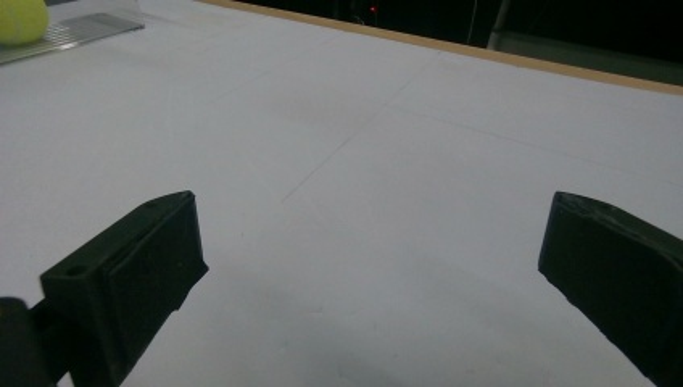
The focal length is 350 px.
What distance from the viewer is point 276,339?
13.3 cm

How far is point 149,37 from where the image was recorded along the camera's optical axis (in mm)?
386

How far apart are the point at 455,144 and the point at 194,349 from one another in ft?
0.64

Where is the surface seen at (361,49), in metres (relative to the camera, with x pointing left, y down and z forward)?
(-0.023, -0.156, 0.374)

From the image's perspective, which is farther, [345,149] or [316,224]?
[345,149]

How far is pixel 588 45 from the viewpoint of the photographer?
1.26m

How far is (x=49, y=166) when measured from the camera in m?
0.21

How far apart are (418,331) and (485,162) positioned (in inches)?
5.16

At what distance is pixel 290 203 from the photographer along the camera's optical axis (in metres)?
0.19

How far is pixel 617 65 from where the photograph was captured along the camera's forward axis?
1.24 meters

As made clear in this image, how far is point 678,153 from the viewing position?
0.787 ft

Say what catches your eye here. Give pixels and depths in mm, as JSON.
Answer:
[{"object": "ball", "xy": [21, 18], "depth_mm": 328}, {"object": "tray", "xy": [82, 26], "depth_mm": 367}]

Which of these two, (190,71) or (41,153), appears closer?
(41,153)

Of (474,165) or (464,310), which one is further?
(474,165)

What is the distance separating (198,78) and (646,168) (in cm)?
34.7

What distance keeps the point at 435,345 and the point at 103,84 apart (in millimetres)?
326

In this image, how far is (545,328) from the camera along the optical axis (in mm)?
139

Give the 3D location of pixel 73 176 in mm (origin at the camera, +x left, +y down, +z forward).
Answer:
(156, -11, 203)
